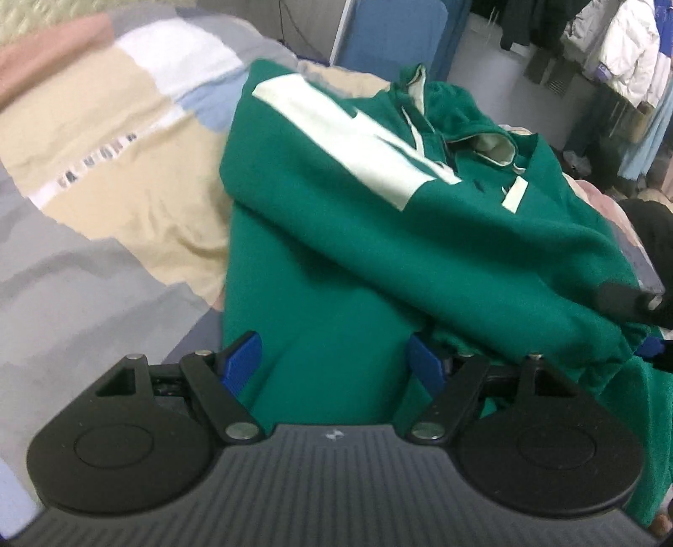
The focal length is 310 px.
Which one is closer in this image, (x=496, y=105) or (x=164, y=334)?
(x=164, y=334)

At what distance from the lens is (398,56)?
1.134m

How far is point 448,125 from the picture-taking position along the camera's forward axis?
1.483 ft

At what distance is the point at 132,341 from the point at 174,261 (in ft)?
0.218

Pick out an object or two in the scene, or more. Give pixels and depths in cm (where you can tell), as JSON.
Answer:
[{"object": "green sweatshirt", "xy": [379, 219]}, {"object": "patchwork bed", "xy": [105, 168], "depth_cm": 24.1}]

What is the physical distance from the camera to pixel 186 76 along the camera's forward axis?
37.4 cm

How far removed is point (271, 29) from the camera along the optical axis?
110.5 centimetres

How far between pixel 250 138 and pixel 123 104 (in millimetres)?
235

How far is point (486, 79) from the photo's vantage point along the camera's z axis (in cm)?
185.3

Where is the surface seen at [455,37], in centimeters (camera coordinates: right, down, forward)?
(82.1, -157.2, 164.5)

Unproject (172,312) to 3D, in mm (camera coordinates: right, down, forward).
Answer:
(-101, 29, 174)

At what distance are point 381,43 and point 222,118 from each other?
43.57 inches

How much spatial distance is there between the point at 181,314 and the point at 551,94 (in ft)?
8.732

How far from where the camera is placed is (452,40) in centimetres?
166.6

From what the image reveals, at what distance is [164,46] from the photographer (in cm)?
35.9

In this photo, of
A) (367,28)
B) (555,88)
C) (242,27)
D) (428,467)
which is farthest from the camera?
(555,88)

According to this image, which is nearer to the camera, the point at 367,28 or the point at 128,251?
the point at 128,251

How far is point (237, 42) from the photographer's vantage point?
0.461 m
